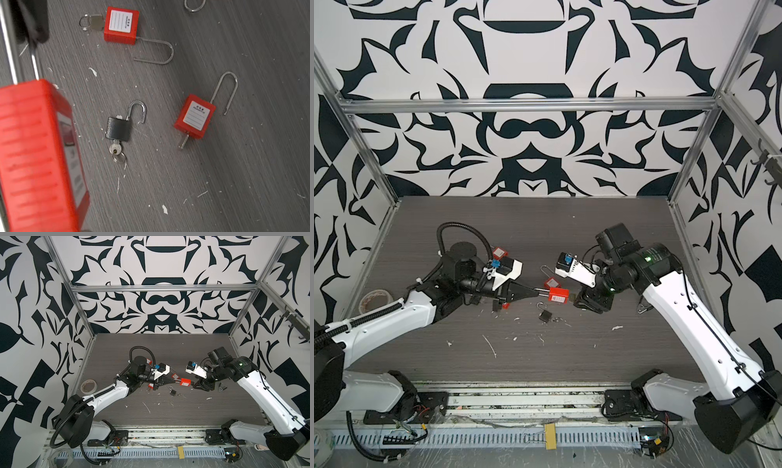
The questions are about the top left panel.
**Question:** Of the spot at pixel [242, 10] and the small black padlock at [118, 128], which sits deeper in the scene?
**Answer:** spot at pixel [242, 10]

**Question:** how far is it the small black padlock at [118, 128] to the spot at pixel [308, 127]
[meters] Leave out the unit.
**Answer:** 0.272

**Question:** How far off is the spot at pixel [242, 10] from the spot at pixel [258, 11]? [meters] Leave out the unit.
**Answer:** 0.023

**Question:** Which is nearest the camera out of the spot at pixel [95, 200] and the spot at pixel [54, 155]?
**Answer:** spot at pixel [54, 155]

**Question:** What's the depth of the spot at pixel [203, 52] in this frame? [meters] Leave out the unit.
**Answer:** 0.363

